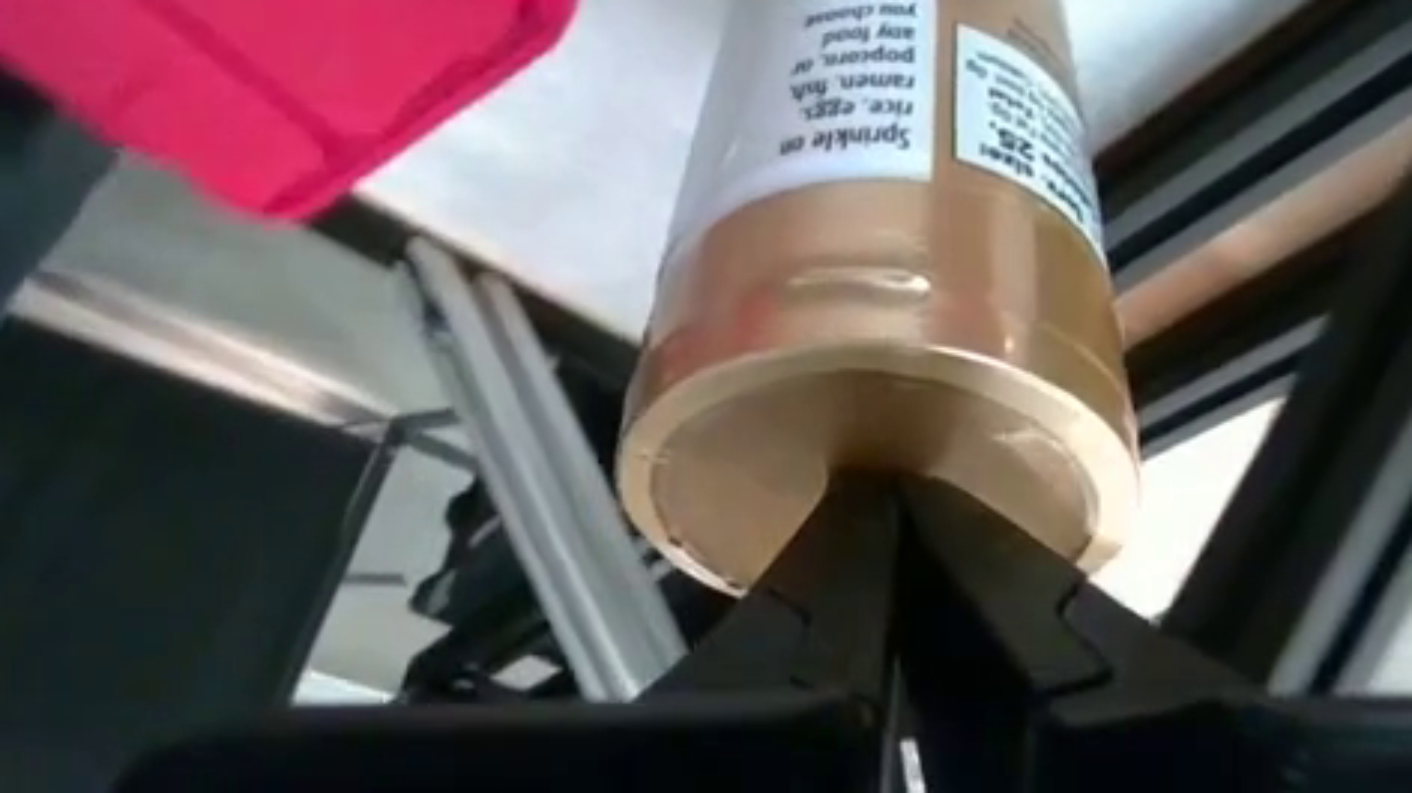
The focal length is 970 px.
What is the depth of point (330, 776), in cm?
3.5
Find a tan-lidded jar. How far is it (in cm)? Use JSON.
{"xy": [886, 333], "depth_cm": 8.9}
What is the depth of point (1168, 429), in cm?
23.1
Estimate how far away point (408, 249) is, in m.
0.212
